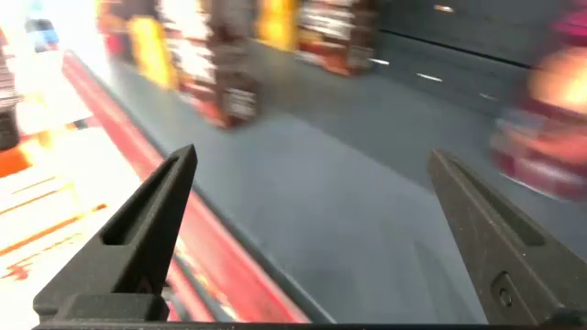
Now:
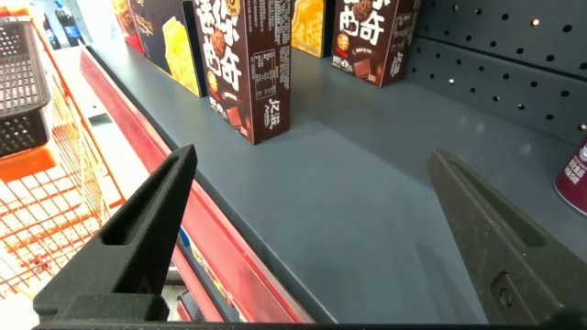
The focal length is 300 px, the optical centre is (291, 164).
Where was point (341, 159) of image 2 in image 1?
[310, 147]
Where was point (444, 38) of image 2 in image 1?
[408, 33]
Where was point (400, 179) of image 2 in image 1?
[364, 163]
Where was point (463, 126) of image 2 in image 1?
[427, 114]
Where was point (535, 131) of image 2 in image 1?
[492, 118]
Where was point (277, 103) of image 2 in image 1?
[248, 94]
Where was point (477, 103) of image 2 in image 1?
[438, 92]
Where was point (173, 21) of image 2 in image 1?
[148, 18]
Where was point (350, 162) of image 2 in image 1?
[319, 149]
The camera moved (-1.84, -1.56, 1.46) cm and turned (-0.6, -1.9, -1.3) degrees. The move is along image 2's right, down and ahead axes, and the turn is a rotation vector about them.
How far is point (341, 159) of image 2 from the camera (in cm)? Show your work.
Same point in image 1: (310, 147)
Lens distortion: small
Without the rotation = (310, 147) rotated by (0.6, 1.9, 1.3) degrees = (320, 144)
Parallax in x = 320 − 341 = -21 px
Pixels from centre = 320 − 291 = 29 px
Depth = (focal length × move right − pixels from centre × move ahead) ÷ parallax = (300 × (-1.84) − 29 × 1.46) ÷ (-21) = (-552 − 42.34) ÷ (-21) = -594.34 ÷ (-21) = 28.3 cm
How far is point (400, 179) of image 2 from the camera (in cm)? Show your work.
Same point in image 1: (364, 163)
Lens distortion: small
Without the rotation = (364, 163) rotated by (0.6, 1.9, 1.3) degrees = (375, 162)
Parallax in x = 375 − 400 = -25 px
Pixels from centre = 375 − 291 = 84 px
Depth = (focal length × move right − pixels from centre × move ahead) ÷ parallax = (300 × (-1.84) − 84 × 1.46) ÷ (-25) = (-552 − 122.64) ÷ (-25) = -674.64 ÷ (-25) = 27.0 cm
